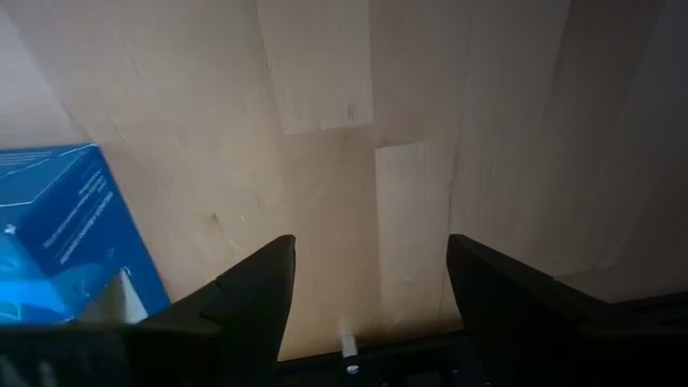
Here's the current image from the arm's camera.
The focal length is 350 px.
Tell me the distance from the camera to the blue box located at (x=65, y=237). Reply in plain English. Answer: Somewhere near 14.0 centimetres.
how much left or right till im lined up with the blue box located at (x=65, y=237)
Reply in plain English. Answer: Something like 12.4 centimetres to the left.
